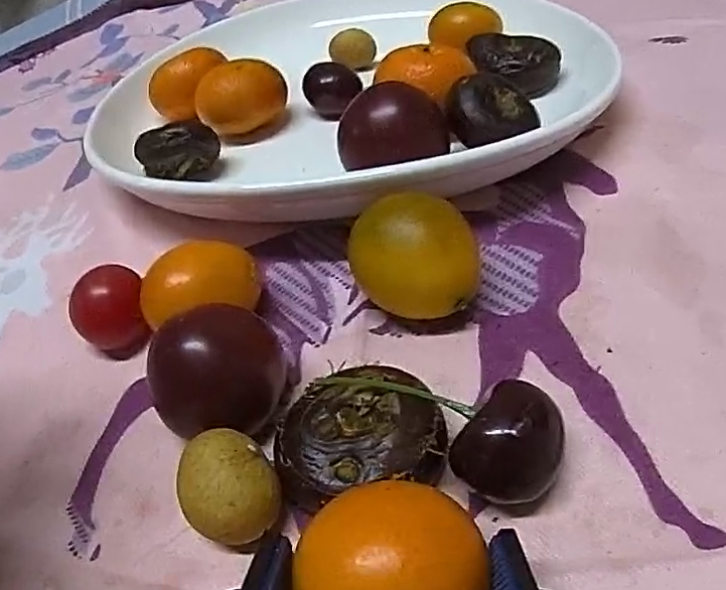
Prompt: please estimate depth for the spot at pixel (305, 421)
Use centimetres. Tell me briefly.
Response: About 14.5 centimeters from the camera.

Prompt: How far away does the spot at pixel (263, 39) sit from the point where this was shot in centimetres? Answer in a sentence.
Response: That's 36.9 centimeters.

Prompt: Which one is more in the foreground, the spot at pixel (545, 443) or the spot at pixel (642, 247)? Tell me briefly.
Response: Should be the spot at pixel (545, 443).

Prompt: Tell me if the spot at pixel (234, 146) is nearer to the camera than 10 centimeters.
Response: No.

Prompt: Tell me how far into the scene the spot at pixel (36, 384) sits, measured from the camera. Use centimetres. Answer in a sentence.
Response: I'd say 20.0 centimeters.

